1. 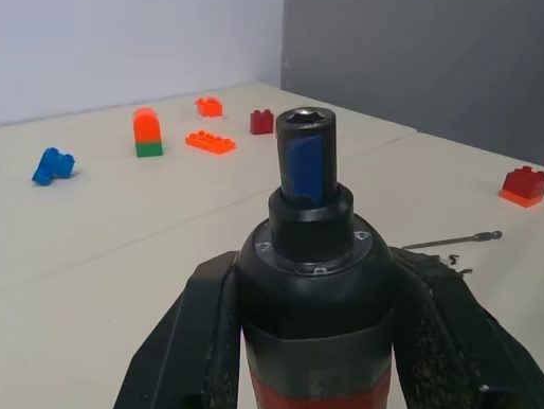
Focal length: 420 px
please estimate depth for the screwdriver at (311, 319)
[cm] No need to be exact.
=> 7 centimetres.
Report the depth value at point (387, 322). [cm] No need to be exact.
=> 8 centimetres.
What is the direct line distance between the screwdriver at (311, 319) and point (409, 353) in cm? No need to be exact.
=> 2 centimetres.
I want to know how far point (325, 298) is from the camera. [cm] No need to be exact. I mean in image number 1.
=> 7 centimetres.
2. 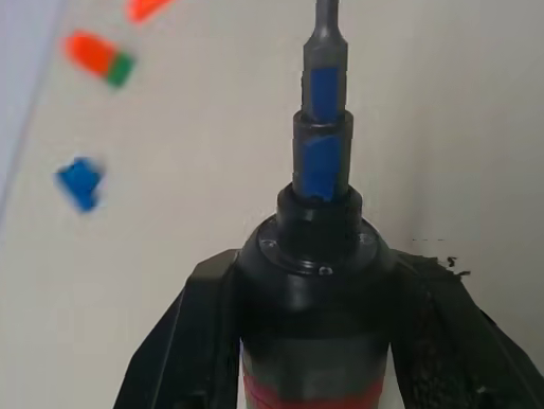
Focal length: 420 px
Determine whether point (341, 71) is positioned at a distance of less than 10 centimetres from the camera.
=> Yes.
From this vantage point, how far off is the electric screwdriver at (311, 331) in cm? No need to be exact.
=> 7 centimetres.
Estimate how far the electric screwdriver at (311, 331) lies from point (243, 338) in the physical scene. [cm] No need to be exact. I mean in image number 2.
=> 2 centimetres.
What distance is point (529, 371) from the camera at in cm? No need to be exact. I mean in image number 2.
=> 6 centimetres.
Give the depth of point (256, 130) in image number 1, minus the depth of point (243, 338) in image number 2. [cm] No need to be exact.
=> 53 centimetres.
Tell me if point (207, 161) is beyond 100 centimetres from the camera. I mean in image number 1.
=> No.
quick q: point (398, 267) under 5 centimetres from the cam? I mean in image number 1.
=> No.
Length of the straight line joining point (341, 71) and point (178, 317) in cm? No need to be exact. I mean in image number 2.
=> 5 centimetres.
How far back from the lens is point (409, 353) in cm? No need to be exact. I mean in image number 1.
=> 8 centimetres.
